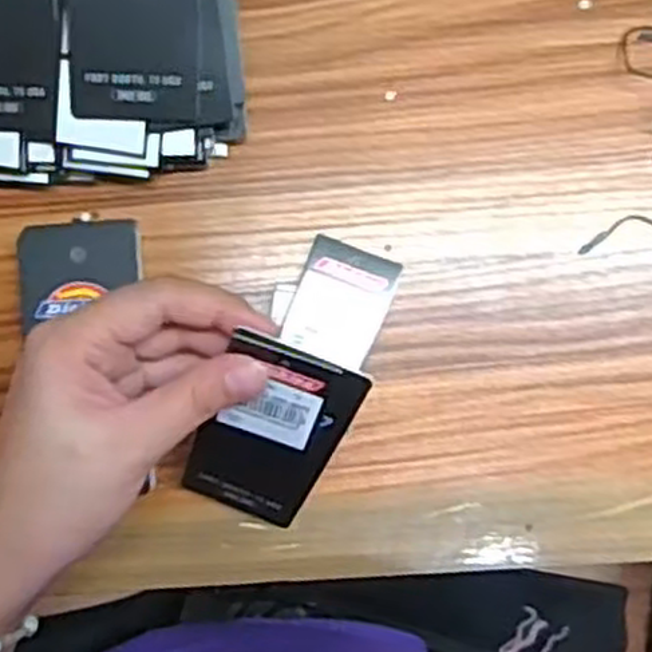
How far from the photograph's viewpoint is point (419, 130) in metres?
0.405

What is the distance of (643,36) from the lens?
405mm

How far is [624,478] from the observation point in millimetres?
401

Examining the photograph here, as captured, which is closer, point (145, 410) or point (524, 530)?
point (145, 410)

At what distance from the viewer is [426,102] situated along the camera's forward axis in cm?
40.5

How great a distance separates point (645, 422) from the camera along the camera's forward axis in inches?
15.79

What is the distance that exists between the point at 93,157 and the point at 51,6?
0.057 meters

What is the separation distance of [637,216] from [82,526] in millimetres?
254

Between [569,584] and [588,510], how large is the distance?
0.104 metres

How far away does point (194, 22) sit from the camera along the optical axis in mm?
368

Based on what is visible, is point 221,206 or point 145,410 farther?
point 221,206

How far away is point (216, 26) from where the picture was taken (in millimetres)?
371

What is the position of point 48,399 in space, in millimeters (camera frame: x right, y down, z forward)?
(-88, 23, 299)

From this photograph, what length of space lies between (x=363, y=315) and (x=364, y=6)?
0.125 meters

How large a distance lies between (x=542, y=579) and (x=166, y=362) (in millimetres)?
249

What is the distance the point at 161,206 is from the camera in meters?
0.397

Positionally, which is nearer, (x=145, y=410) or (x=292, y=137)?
(x=145, y=410)

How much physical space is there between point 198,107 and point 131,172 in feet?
0.126

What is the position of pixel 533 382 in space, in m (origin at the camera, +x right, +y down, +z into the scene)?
(0.085, 0.024, 0.401)

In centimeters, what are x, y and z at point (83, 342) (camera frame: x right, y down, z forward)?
(-7.8, 0.5, 30.4)

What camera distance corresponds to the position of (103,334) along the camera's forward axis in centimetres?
30.6
